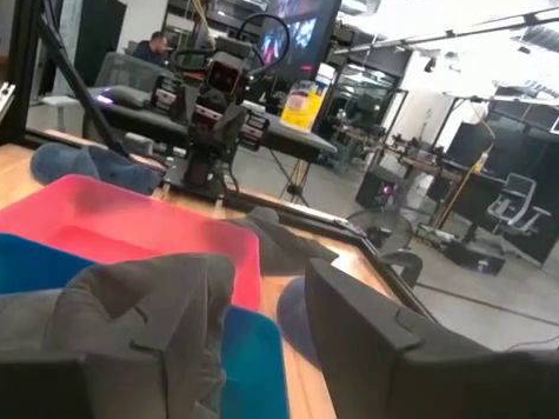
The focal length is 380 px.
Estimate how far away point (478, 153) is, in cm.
379.3
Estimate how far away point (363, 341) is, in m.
0.071
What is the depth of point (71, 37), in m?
3.627
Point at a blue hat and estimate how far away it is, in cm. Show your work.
Location: (58, 159)
Edges: (31, 160), (160, 174)
Apparent size = √((160 − 31)² + (174 − 160)²) = 130 px
Real size ≈ 21.4 cm
Depth = focal length × real size / apparent size = 380 × 21.4 / 130 = 62.6 cm
